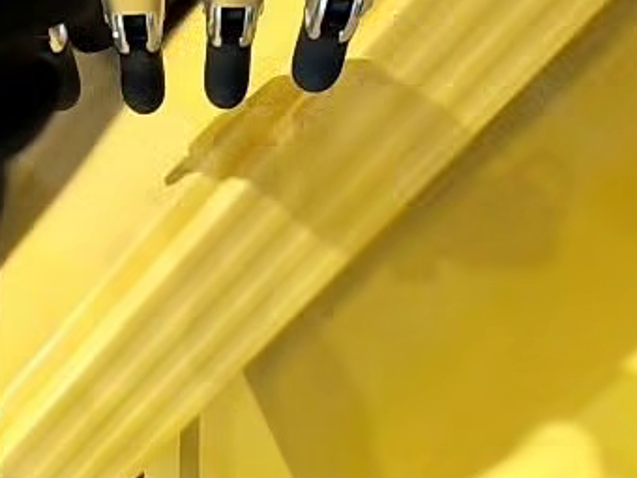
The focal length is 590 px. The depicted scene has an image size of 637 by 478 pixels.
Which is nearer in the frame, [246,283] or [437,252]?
[246,283]

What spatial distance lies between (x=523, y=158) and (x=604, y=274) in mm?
106

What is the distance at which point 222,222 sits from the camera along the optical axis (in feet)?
0.518

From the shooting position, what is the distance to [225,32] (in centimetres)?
14.9

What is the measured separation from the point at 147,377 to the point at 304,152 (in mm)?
81

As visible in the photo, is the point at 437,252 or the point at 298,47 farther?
the point at 437,252

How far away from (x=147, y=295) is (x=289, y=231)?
4.4cm

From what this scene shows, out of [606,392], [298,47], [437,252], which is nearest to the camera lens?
[298,47]

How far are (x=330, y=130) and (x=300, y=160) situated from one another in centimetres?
1.1

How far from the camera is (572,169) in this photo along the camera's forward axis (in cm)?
46.2

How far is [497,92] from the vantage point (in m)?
0.168

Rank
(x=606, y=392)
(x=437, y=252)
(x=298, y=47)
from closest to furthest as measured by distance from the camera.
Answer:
1. (x=298, y=47)
2. (x=606, y=392)
3. (x=437, y=252)

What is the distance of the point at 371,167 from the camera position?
16.6cm

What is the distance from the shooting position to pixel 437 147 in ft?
0.557

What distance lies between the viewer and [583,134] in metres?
0.466

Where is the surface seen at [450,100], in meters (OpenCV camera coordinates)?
(0.033, -0.036, 0.164)

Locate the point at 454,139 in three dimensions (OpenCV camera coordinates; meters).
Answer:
(0.035, -0.027, 0.171)

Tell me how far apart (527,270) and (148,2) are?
374mm

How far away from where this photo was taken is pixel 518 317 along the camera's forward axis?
447mm

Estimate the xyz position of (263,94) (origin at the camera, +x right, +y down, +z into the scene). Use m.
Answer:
(-0.015, -0.041, 0.165)

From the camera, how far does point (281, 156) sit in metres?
0.157

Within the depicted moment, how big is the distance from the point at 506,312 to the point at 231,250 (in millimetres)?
329
